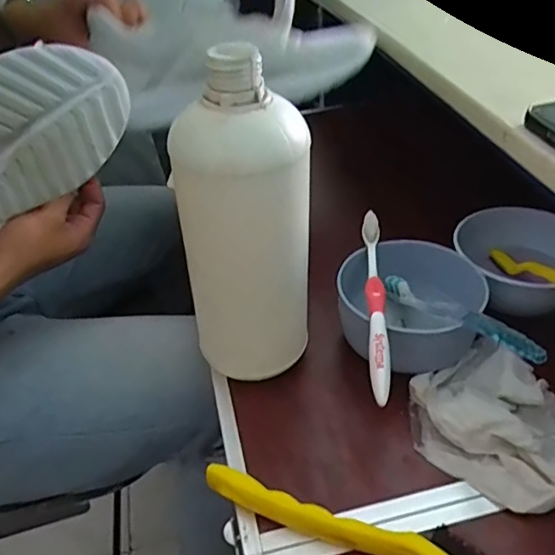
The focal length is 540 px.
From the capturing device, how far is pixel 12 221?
1.444ft

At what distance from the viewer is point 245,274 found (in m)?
0.366

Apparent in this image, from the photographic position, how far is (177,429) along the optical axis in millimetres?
526

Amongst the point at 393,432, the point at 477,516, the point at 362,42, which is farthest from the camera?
the point at 362,42

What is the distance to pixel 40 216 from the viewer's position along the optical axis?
44.8cm

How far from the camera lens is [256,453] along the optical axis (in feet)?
1.196

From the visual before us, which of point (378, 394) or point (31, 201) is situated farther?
point (31, 201)

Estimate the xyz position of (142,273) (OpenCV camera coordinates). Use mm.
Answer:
(-190, -5, 756)

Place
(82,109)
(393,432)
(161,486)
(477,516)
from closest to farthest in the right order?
(477,516) → (393,432) → (82,109) → (161,486)

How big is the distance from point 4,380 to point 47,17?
411mm

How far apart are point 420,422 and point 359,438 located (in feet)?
0.144

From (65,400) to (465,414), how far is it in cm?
33.5

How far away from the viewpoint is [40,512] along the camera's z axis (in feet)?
1.782

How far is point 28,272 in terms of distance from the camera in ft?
1.493

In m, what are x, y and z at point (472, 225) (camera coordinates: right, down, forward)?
(0.178, -0.048, 0.489)

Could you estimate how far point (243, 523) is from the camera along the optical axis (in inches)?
12.76

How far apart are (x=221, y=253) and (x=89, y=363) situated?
20.7 centimetres

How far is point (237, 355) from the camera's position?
15.78 inches

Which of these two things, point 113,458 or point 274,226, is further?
point 113,458

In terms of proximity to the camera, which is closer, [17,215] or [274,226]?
[274,226]

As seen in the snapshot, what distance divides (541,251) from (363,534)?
0.315 m

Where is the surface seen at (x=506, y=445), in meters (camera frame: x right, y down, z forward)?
(0.146, 0.107, 0.342)

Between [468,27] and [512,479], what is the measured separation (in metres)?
0.447
